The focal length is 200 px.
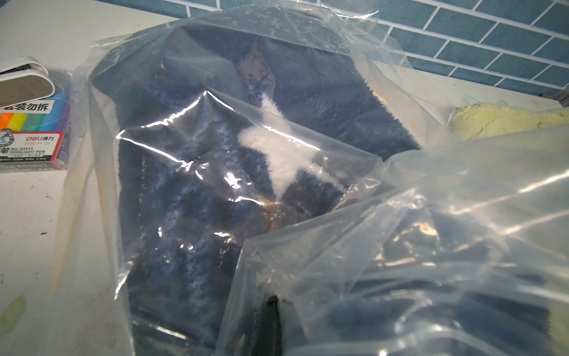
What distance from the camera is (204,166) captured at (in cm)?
11.3

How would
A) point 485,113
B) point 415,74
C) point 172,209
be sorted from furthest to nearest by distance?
point 415,74 → point 485,113 → point 172,209

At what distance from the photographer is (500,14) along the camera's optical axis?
1.164 ft

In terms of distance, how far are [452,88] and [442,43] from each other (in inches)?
3.33

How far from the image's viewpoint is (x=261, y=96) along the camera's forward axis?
133mm

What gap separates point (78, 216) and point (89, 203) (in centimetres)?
1.4

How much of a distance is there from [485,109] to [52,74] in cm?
67.7

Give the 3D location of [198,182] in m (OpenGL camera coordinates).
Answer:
(-0.045, 0.002, -0.111)

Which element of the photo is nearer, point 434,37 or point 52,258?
point 52,258

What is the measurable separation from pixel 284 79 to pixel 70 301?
0.822 feet

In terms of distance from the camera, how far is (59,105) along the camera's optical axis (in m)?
0.234

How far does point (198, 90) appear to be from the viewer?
0.386ft

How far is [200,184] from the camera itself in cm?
11.1

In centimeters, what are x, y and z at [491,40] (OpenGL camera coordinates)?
(41.3, 26.7, -38.8)

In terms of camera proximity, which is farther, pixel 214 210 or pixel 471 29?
pixel 471 29

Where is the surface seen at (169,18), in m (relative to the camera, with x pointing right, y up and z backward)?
(-0.206, 0.296, -0.374)

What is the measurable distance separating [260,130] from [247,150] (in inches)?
0.61

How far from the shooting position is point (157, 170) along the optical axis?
107mm

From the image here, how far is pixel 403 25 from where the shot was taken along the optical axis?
0.373 m

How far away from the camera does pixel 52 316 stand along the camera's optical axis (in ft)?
0.546

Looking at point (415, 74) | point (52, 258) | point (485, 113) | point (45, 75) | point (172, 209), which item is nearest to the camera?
point (172, 209)

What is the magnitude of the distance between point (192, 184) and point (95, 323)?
16.6 centimetres

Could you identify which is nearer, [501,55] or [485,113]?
[485,113]
